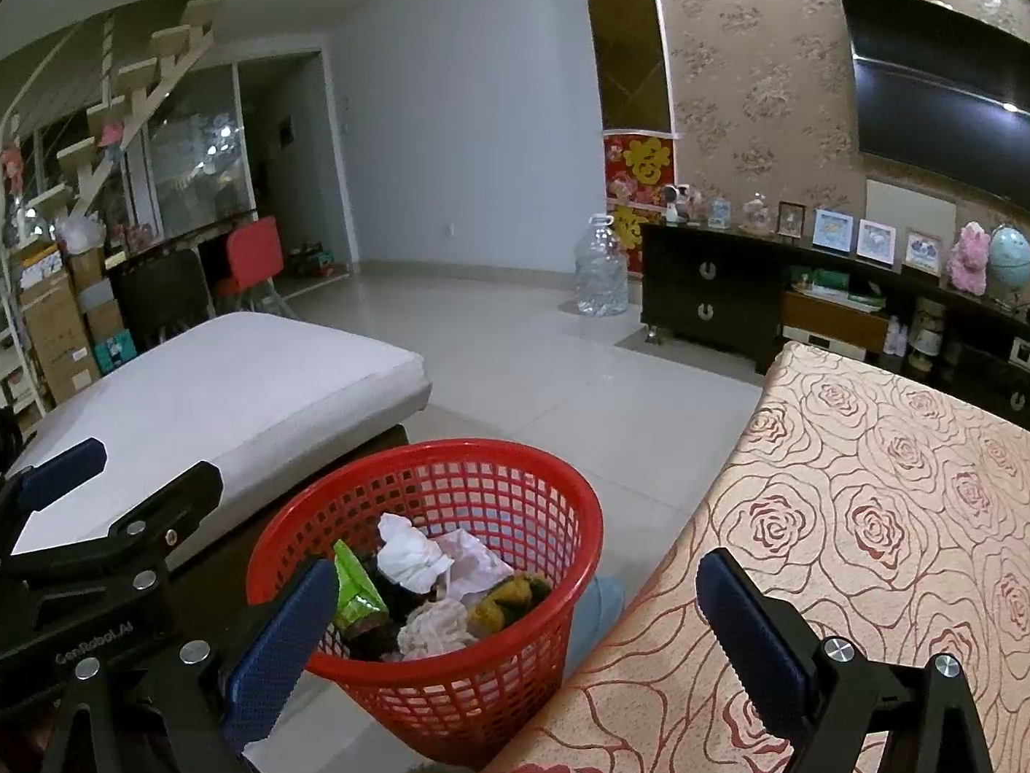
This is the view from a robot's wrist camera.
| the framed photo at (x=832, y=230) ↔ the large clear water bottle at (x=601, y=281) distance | 39.9in |
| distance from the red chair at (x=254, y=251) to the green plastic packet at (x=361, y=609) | 92.3in |
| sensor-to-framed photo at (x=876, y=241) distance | 35.9in |
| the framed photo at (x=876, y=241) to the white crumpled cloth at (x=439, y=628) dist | 57.3in |
